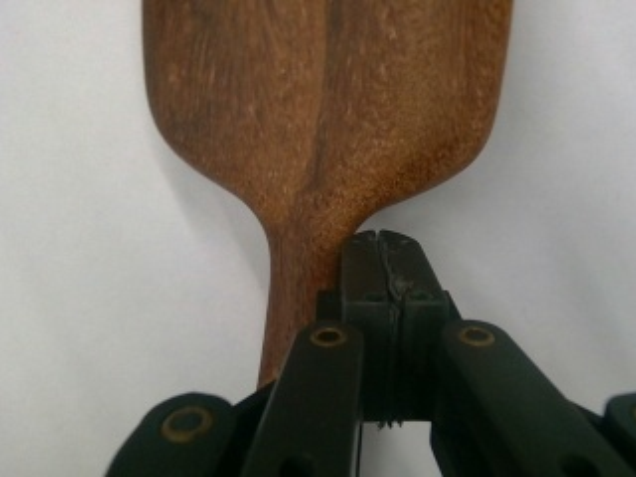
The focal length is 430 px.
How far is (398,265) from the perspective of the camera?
0.286ft

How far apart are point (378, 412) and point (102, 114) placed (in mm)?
117

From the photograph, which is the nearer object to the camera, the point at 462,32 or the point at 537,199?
the point at 462,32

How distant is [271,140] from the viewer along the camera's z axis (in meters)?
0.09

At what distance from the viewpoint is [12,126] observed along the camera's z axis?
13.6cm

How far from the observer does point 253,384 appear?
126 millimetres

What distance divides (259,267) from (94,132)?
6.5 cm

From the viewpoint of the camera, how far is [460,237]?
12.0cm

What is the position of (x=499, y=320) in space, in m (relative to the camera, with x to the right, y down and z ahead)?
(0.051, 0.023, 0.118)

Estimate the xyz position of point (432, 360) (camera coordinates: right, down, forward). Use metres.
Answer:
(0.020, 0.021, 0.074)

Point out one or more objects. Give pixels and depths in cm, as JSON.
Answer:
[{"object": "hairbrush", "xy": [318, 98], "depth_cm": 8.5}]

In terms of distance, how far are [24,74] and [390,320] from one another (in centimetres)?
13.5

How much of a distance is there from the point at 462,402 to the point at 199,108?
72 mm

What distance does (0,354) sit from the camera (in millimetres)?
134

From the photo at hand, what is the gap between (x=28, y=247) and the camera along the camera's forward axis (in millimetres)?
134

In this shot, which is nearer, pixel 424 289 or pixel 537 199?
pixel 424 289

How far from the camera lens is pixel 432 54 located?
82mm

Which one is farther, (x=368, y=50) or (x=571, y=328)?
(x=571, y=328)
